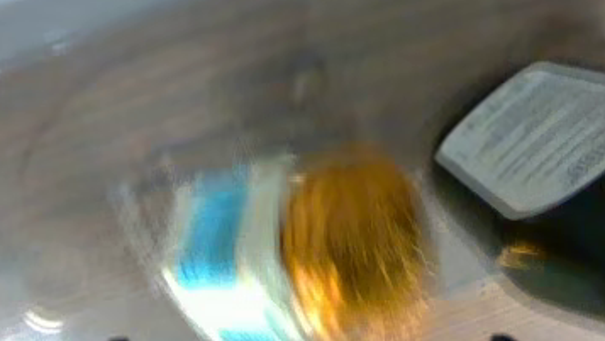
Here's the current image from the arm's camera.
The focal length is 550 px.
Along the viewing direction, how far away is the surface at (153,168)? Answer in meters. Number only. 0.157
Checking: how far is the surface at (239,128) from my camera right now? Answer in meters. Number only. 0.156
How far away from the viewer does the surface at (90,257) sit? Answer in meters. Number only. 0.162
Could you check if the surface at (324,78) is closer to the camera than 0.1m? Yes or no? No.
If I'm looking through this camera, how far away is the surface at (404,107)? Answer in meters. Number only. 0.158
Depth of the surface at (426,204) from the viewer? Answer in meters. Number only. 0.166
Let me know whether the surface at (480,301) is farther from the camera than 0.1m. Yes or no? Yes.
